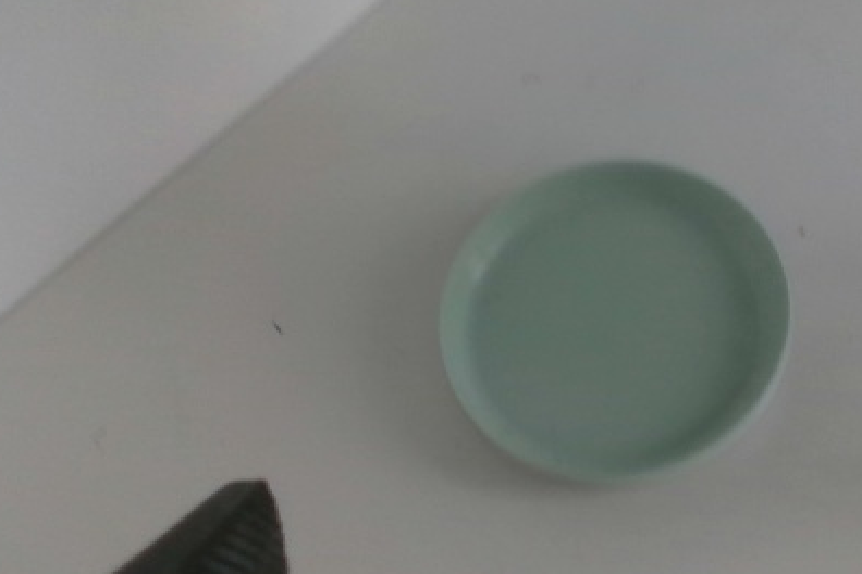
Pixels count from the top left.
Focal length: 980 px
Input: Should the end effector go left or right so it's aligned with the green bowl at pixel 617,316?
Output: right
